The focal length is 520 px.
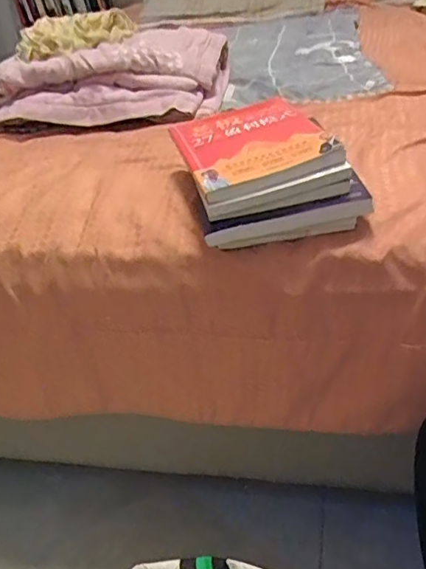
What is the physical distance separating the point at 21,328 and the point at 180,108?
467 mm

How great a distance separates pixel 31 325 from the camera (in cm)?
64.3

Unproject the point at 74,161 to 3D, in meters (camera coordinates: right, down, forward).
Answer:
(-0.205, -0.180, 0.805)

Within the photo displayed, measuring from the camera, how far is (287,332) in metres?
0.56

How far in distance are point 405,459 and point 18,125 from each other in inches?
34.28

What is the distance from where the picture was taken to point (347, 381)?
0.57m

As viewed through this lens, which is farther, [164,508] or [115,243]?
[164,508]

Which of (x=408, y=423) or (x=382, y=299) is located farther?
(x=408, y=423)

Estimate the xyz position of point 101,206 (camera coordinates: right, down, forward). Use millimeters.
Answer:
(-132, -92, 642)

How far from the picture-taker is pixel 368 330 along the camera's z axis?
0.53 m

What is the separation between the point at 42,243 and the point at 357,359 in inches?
15.01

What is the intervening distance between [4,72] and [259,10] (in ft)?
5.42

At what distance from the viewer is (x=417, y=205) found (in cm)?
53.8

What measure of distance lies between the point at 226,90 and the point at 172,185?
516 mm

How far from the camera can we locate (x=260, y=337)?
0.57 metres

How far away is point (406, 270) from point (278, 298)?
0.436 feet

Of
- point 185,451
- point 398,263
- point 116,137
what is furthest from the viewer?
point 116,137

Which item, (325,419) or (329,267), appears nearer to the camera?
(329,267)

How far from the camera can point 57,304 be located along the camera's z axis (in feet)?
2.03

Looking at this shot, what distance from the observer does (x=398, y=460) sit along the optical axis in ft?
2.21

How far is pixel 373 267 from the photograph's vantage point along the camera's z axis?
0.51 metres

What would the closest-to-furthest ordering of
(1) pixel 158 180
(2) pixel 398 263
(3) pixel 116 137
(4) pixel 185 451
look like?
(2) pixel 398 263
(1) pixel 158 180
(4) pixel 185 451
(3) pixel 116 137

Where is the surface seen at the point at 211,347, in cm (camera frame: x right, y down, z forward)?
(-0.1, 7.3, 59.6)
